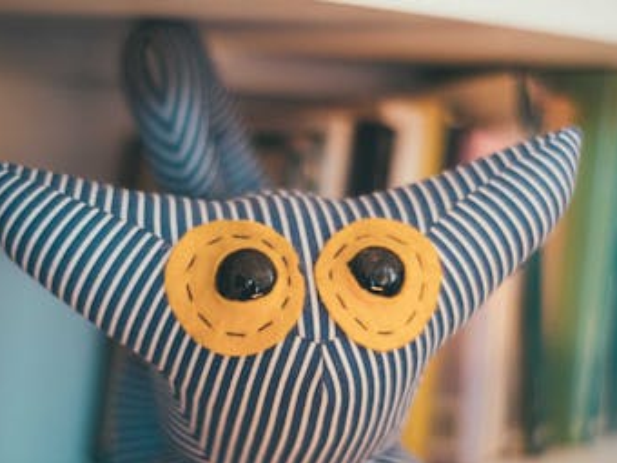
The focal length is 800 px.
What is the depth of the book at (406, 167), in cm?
60.0
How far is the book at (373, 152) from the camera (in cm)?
60.2
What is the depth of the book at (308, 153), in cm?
64.7
